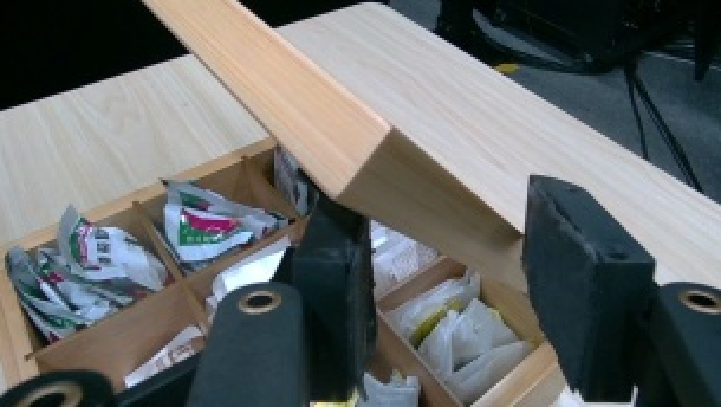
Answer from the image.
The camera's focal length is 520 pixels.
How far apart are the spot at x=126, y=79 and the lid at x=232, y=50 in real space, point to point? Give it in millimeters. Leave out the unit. 519
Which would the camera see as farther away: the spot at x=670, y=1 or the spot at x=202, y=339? spot at x=670, y=1
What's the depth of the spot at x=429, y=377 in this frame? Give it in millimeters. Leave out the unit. 235
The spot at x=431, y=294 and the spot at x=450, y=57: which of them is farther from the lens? spot at x=450, y=57
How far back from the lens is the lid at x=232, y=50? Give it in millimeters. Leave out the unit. 84
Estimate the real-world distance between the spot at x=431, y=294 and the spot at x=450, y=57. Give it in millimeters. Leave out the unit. 368
